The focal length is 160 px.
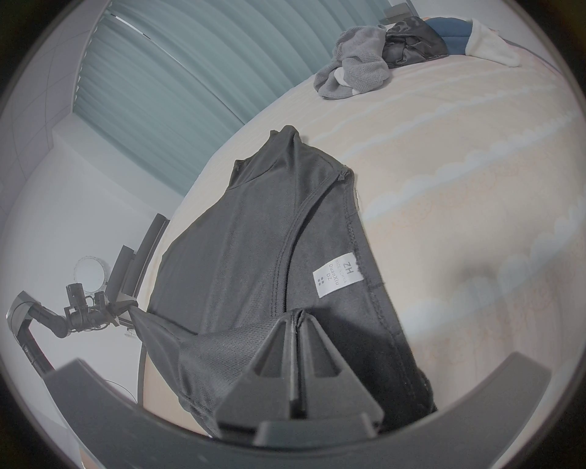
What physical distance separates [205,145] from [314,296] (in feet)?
6.74

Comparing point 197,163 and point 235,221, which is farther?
point 197,163

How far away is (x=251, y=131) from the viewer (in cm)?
61.3

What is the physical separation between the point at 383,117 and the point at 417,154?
0.281ft

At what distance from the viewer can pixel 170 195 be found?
82.17 inches

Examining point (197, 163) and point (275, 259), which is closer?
point (275, 259)

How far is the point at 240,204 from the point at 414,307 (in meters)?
0.23

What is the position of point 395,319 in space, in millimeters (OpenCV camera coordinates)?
(53, 43, 66)

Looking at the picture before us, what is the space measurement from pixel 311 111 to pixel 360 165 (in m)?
0.26

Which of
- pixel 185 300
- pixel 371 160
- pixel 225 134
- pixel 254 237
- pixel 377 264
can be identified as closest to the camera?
pixel 377 264

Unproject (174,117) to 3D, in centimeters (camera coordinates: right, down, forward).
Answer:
(-127.7, -126.8, 120.2)

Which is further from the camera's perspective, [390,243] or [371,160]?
[371,160]

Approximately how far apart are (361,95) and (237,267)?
0.33 meters

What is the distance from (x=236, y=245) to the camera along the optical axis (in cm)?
18.1

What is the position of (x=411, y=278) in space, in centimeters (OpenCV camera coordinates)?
(6.5, 2.4, 7.2)

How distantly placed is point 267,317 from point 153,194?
8.910 ft

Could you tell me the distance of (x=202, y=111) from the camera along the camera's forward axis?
1.19 metres

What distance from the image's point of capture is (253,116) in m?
1.26

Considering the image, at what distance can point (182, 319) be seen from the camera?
0.586 feet

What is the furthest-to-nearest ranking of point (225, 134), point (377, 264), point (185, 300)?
point (225, 134) → point (185, 300) → point (377, 264)

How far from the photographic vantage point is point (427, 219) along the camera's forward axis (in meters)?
0.08

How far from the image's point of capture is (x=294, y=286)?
111 mm

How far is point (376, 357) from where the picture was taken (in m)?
0.06
